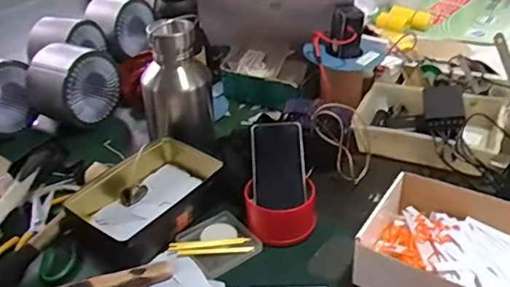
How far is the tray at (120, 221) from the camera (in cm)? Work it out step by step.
Edge pixels: (64, 205), (222, 162)
Real size ≈ 25.9 cm
Apparent size = √((222 - 64)² + (205 - 162)²) = 164 px
Focal length ≈ 510 px
Depth = focal length × real size / apparent size = 510 × 25.9 / 164 = 80.5 cm
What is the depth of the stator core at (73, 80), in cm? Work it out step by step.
Edge pixels: (27, 85), (120, 85)
Real size ≈ 18.9 cm
Apparent size = 120 - 27 = 93 px
Depth = focal length × real size / apparent size = 510 × 18.9 / 93 = 103.6 cm
